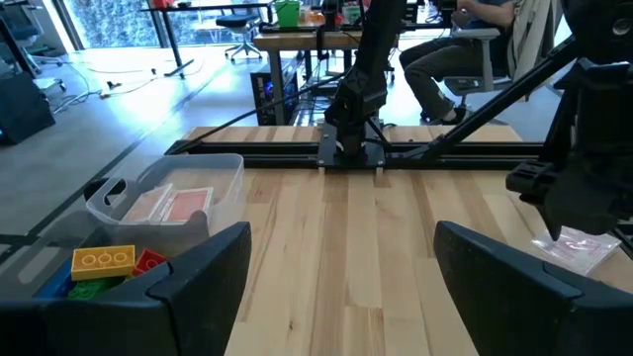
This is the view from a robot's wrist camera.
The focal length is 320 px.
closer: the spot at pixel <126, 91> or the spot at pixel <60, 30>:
spot at pixel <126, 91>
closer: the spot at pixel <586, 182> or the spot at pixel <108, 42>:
spot at pixel <586, 182>
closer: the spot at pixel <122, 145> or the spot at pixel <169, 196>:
spot at pixel <169, 196>
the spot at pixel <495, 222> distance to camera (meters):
0.5
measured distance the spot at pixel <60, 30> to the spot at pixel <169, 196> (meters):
5.6
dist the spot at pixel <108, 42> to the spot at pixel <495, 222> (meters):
5.7
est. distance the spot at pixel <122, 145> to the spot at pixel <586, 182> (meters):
3.0
